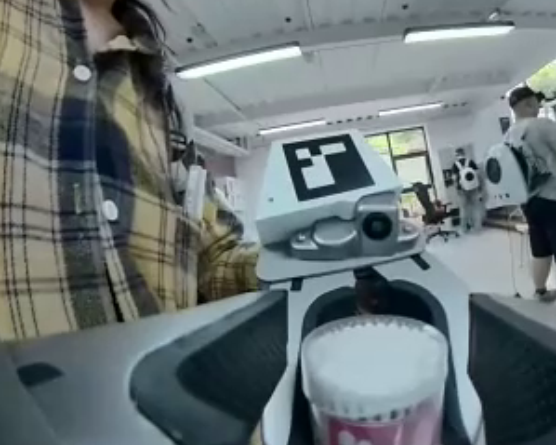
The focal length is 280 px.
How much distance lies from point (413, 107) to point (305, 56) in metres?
2.504

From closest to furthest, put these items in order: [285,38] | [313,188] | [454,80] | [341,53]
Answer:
[313,188], [285,38], [341,53], [454,80]

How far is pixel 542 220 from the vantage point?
4.285ft

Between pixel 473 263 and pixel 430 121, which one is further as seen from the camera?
pixel 430 121

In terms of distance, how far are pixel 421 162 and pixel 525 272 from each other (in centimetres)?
331.0

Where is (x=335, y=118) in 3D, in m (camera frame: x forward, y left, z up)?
(5.082, -1.039, 1.978)

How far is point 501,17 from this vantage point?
185.4 centimetres

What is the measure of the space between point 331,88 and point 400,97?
3.943 ft

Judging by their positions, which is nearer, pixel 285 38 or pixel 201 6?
pixel 201 6

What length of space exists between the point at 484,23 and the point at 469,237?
3.740 m

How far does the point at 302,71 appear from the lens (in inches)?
133.97

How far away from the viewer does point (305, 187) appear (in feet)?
0.580

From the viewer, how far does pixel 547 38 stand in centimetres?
194.8

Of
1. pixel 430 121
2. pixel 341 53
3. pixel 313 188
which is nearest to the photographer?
pixel 313 188

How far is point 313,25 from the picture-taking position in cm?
234.3

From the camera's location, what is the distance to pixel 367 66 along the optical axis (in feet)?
10.704

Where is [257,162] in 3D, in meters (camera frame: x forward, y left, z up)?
(6.020, 0.456, 1.228)

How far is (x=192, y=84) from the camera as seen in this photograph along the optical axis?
3575 millimetres

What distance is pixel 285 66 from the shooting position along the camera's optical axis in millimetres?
3220

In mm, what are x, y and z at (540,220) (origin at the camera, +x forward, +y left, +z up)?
(1325, -1659, -80)

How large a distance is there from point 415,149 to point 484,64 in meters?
2.211

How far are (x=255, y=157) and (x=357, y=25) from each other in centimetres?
395.9
